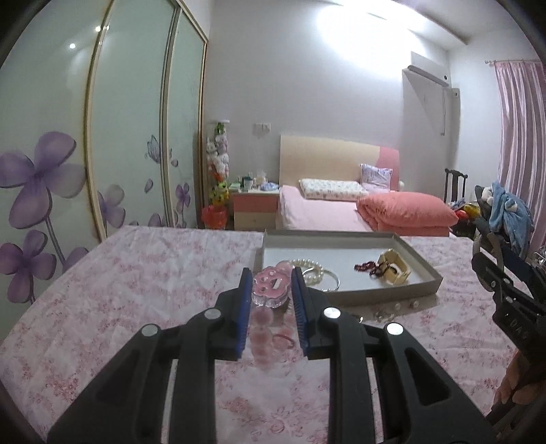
In the real scene, the spot at pixel [219, 107] and the spot at pixel [305, 60] are separated by 113 centimeters, point to point.
Straight-line distance, the spot at pixel [320, 265] to the spot at pixel [377, 323]: 15 centimeters.
Along the camera's viewing axis, the spot at pixel [266, 297] is 12 centimeters out.
The spot at pixel [219, 107] appears at a camera distance of 203 centimeters.
Of the spot at pixel [131, 167] and the spot at pixel [305, 60], the shallower in depth is the spot at pixel [131, 167].
The distance from the camera to the spot at pixel [320, 265] is 36 centimeters.
The camera is separated from the spot at pixel [377, 323] by 25 centimeters.
